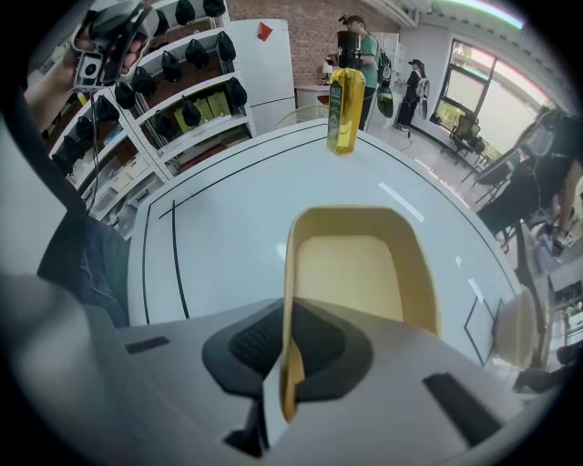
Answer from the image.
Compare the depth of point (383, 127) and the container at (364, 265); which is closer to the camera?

The container at (364, 265) is closest.

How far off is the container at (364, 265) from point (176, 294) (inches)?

approx 8.8 in

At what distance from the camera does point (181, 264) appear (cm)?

The depth is 15.3 cm.

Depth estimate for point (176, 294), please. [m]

Approximately 0.132 m.

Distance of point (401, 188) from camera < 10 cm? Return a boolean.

false

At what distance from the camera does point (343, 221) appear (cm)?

Around 13.4 cm.

